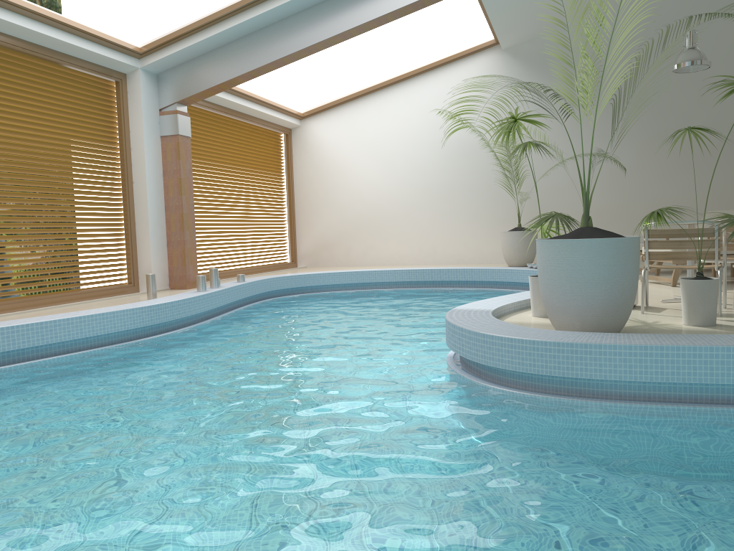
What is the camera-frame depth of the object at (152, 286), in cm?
766.8
